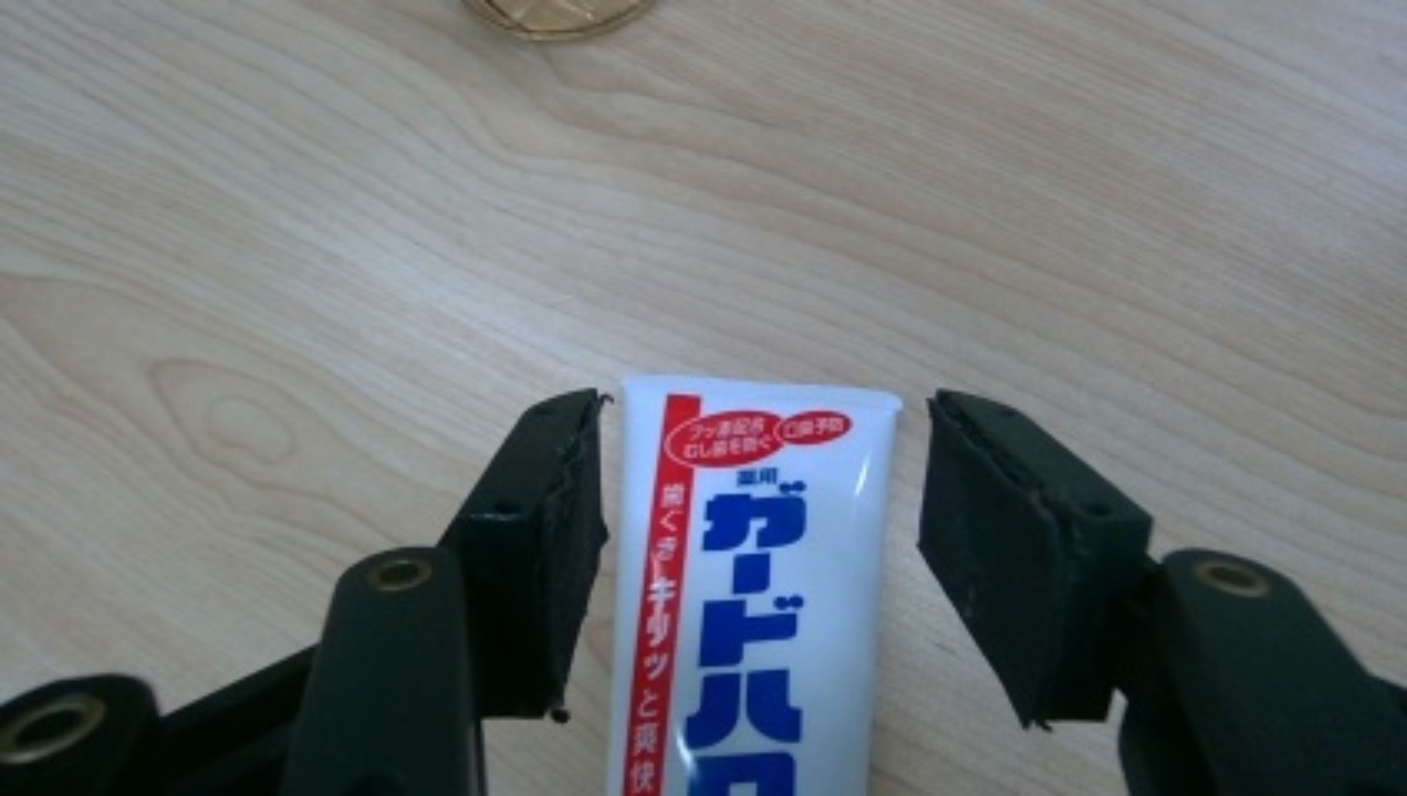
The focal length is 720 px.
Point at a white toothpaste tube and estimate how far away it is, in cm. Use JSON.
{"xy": [754, 495], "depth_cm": 14.1}
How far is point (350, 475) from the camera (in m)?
0.166
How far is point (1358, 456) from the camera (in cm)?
15.8
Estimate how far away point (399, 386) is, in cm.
17.3
